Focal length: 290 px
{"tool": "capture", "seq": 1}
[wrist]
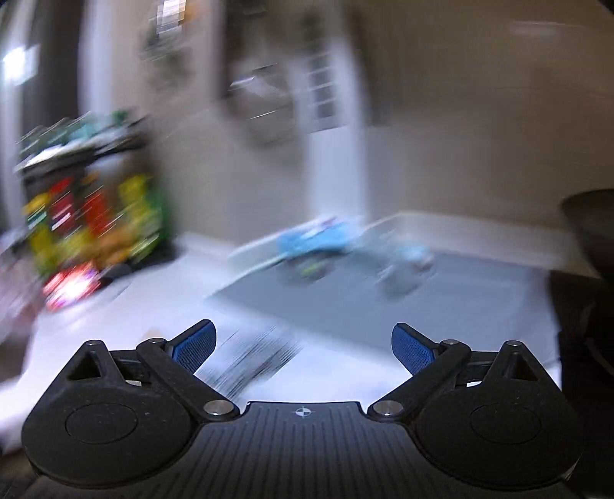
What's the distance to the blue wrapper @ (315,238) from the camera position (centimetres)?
57.2 centimeters
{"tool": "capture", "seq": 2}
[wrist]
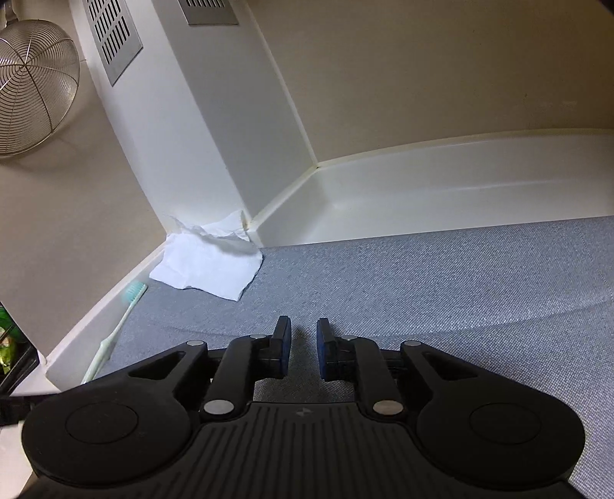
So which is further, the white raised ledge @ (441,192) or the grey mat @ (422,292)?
the white raised ledge
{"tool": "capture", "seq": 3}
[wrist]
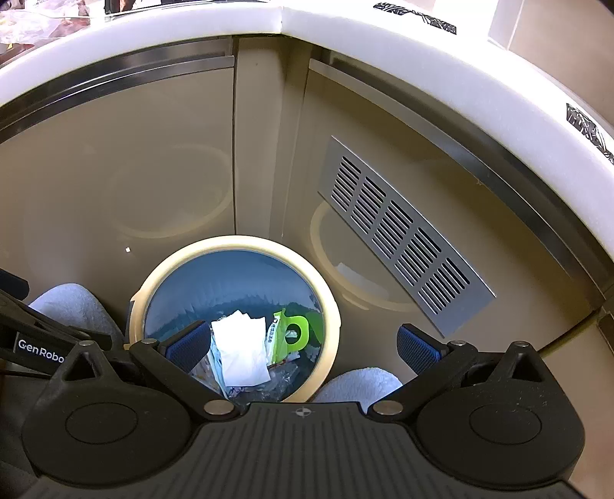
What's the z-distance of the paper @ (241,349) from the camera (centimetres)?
50.7 centimeters
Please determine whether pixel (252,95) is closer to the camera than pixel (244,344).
yes
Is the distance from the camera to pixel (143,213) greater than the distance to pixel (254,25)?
yes
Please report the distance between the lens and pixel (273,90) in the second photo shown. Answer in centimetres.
30.1 centimeters
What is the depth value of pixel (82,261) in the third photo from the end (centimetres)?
56.1 centimeters
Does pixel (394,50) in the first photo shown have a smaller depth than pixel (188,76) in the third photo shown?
no
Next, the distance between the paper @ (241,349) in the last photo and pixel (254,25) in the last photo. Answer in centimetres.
50.9 centimeters
